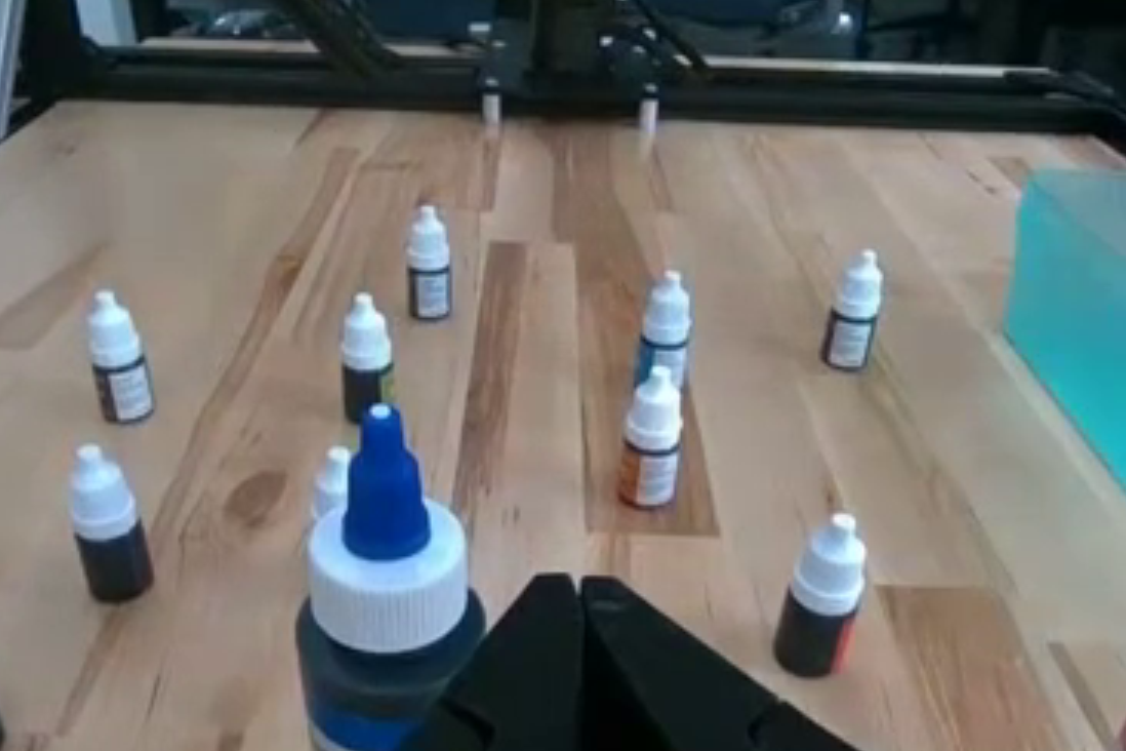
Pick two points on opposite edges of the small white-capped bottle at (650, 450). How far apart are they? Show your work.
True size ≈ 4.7 cm
Edges: (644, 507), (661, 366)
Size in the image = √((661 - 644)² + (507 - 366)²) = 142 px
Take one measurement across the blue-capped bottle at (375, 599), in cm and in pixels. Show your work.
True size ≈ 2.8 cm
Edges: (303, 610), (465, 586)
Size in the image = √((465 - 303)² + (610 - 586)²) = 164 px
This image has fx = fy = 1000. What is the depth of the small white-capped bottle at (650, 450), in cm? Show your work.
Distance = focal length · true size / size in the image = 1000 · 4.7 / 142 = 33.1 cm
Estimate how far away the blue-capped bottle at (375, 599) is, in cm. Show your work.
Distance = focal length · true size / size in the image = 1000 · 2.8 / 164 = 17.1 cm
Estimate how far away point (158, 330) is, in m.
0.433
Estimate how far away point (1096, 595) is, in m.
0.305
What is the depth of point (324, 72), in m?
0.727
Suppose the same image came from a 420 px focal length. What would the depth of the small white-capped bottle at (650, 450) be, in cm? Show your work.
Distance = focal length · true size / size in the image = 420 · 4.7 / 142 = 13.9 cm
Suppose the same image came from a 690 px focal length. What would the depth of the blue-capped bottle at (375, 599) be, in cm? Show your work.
Distance = focal length · true size / size in the image = 690 · 2.8 / 164 = 11.8 cm
